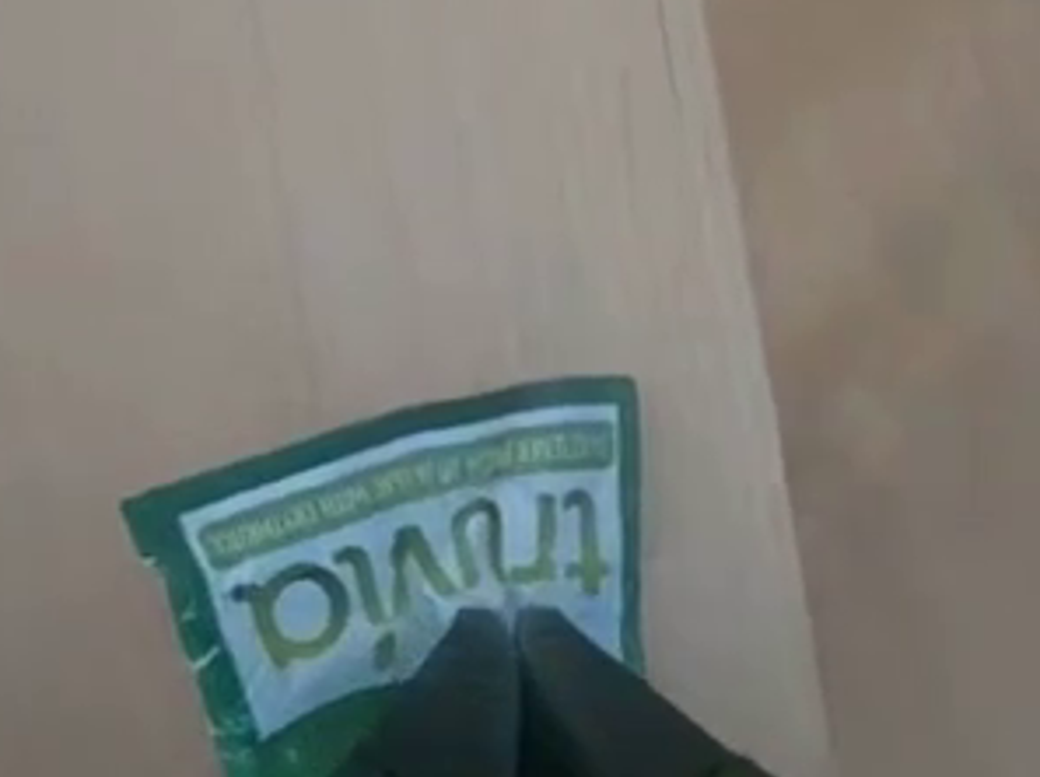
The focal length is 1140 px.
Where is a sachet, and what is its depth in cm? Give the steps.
Location: (481, 582)
Endpoints: (198, 667), (640, 509)
Apparent size = sqrt((640 - 198)**2 + (667 - 509)**2) = 469 px
Physical size ~ 4.5 cm
Depth = focal length * physical size / apparent size = 1140 * 4.5 / 469 = 10.9 cm
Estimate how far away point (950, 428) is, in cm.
11.4
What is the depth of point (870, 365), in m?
0.11
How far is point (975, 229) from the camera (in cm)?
11.6
